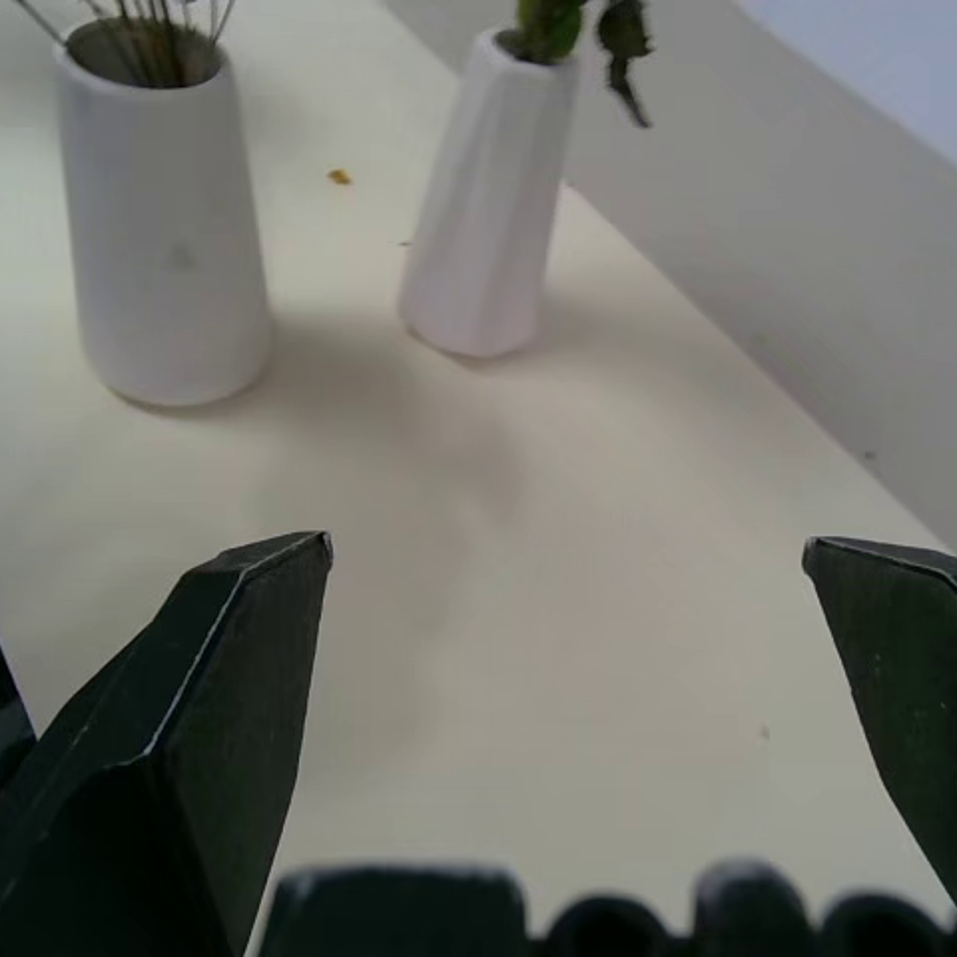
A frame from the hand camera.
Query: Could you tell me whether the slim white vase would fit into a gap 10 centimeters wide? Reply YES or NO.
Result: YES
Query: i need the depth for the slim white vase
Measure in centimeters.
Result: 36
Query: What's the end-to-end length of the slim white vase (centimeters)?
Result: 15
